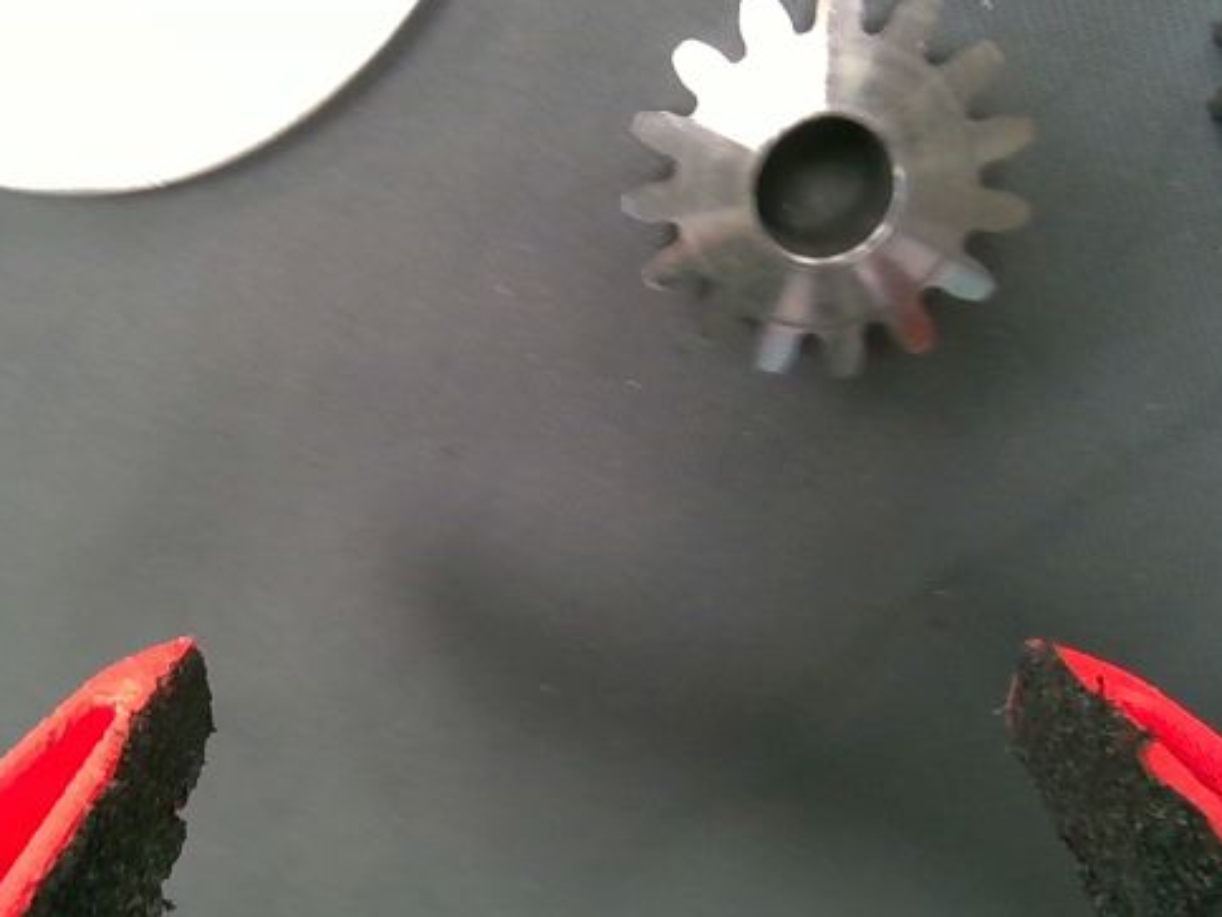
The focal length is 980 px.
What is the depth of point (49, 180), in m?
0.136
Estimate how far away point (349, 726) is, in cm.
16.8
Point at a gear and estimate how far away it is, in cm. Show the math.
Position in the image: (826, 195)
Opposite edges: (678, 52), (991, 290)
Apparent span = √((991 - 678)² + (290 - 52)²) = 393 px
True span ≈ 4.8 cm
Depth = focal length · true span / apparent span = 980 · 4.8 / 393 = 12.0 cm
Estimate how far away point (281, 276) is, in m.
0.142
